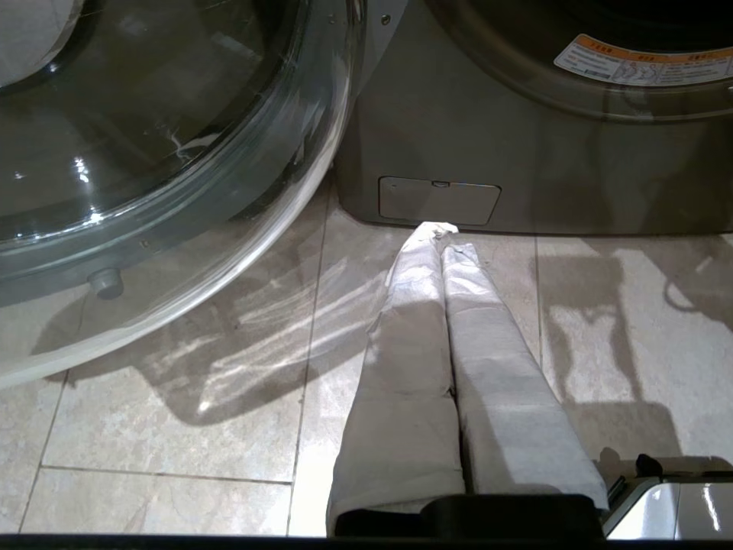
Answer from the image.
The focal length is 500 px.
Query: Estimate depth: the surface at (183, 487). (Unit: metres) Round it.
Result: 0.64
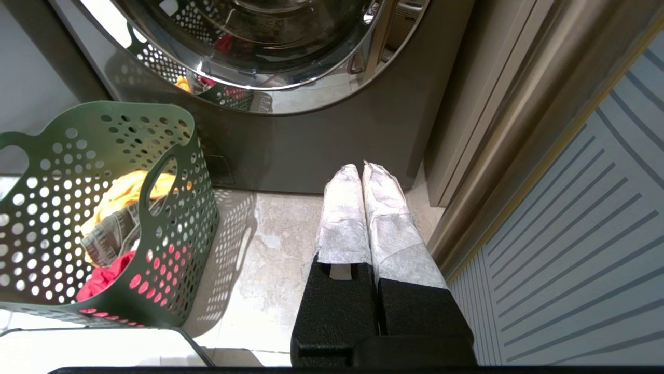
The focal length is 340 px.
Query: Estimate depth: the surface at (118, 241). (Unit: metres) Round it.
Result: 0.68
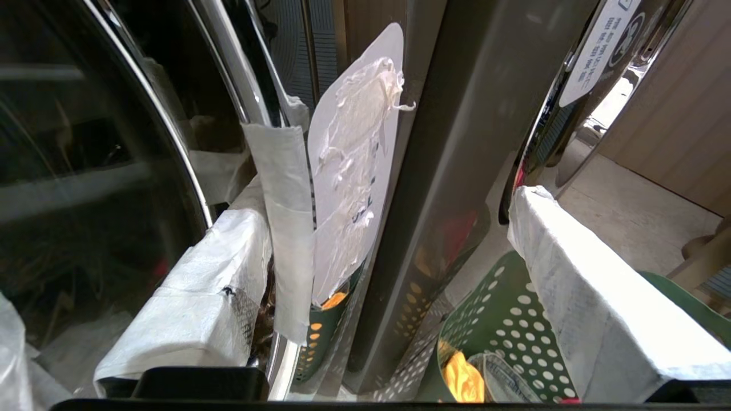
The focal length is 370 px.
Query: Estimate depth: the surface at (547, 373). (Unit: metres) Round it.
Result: 0.53
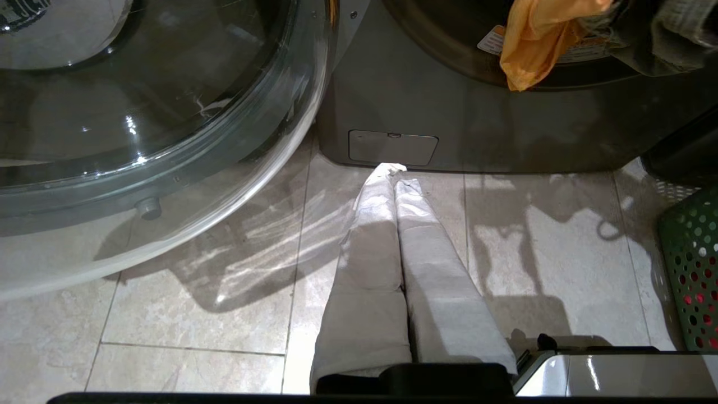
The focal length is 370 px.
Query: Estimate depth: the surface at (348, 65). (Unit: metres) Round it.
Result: 0.49
